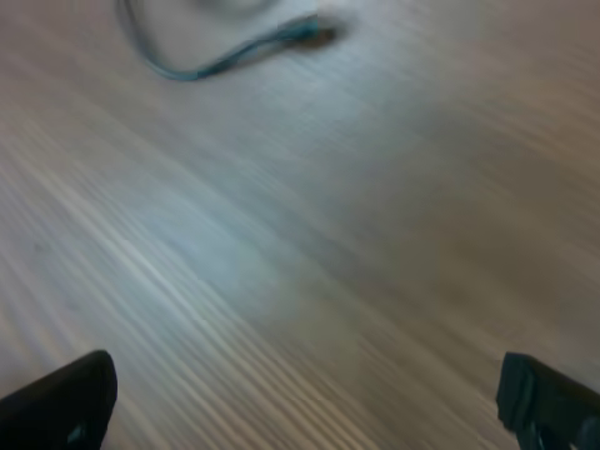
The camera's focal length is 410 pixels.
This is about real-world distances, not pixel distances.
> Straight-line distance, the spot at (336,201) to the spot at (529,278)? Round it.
About 7 centimeters.
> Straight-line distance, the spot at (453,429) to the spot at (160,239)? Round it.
About 16 centimeters.
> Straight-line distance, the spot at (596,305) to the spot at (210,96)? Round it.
About 17 centimeters.
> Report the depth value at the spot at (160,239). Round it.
Approximately 21 centimeters.
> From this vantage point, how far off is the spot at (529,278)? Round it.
It's about 13 centimeters away.
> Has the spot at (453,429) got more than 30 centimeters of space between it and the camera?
no
